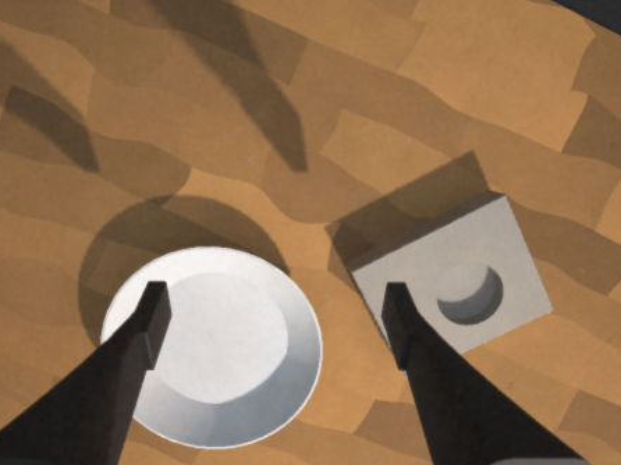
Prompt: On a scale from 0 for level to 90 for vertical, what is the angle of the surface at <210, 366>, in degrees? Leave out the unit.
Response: 0

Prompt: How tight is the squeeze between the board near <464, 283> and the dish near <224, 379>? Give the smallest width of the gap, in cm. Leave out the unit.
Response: 2.1

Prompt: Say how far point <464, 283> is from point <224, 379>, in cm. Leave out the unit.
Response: 11.8

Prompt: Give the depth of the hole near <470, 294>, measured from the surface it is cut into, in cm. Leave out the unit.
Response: 0.7

